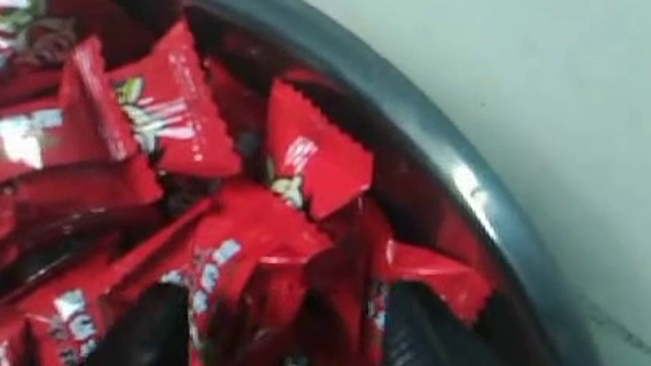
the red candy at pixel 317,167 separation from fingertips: 0.03 m
